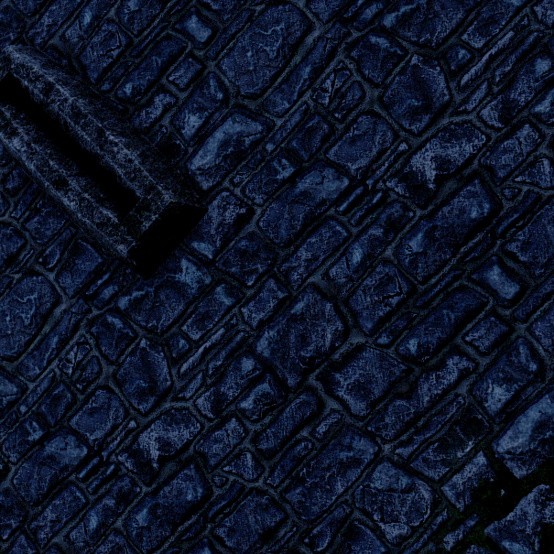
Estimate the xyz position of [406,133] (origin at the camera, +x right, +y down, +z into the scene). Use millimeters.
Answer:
(1114, -1241, 2491)

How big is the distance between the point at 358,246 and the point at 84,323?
8.85ft

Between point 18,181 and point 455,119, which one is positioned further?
point 18,181

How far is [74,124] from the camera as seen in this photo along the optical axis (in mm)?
2656

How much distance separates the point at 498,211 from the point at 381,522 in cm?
277

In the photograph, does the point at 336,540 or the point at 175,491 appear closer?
the point at 336,540

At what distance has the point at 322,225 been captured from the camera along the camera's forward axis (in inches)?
102

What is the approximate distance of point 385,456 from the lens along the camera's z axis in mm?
2486

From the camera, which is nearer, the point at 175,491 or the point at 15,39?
the point at 175,491

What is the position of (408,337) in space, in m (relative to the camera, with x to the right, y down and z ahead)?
(1.11, 0.51, 2.47)

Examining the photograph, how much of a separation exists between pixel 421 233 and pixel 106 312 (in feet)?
9.78

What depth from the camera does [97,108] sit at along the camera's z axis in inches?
108

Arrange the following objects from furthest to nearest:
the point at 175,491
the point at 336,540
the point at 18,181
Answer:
the point at 18,181, the point at 175,491, the point at 336,540

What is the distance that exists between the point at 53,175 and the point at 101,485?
2934mm

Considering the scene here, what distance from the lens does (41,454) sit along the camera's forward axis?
2923mm

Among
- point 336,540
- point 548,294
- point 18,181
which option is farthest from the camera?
point 18,181

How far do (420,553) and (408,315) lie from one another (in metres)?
1.95

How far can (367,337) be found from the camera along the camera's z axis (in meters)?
2.52

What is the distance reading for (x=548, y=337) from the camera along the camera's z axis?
2.33m

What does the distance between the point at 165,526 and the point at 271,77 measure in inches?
167

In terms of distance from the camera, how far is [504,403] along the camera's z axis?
2.37 meters

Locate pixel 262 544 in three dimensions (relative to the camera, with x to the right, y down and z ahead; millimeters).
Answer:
(-128, 2348, 2621)

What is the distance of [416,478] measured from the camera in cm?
245
